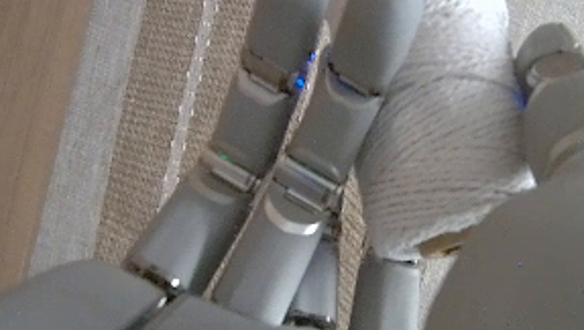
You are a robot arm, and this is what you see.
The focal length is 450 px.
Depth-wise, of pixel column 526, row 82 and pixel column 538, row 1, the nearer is pixel column 526, row 82.
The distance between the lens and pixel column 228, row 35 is 43 centimeters.
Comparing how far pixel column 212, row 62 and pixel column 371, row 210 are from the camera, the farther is pixel column 212, row 62.
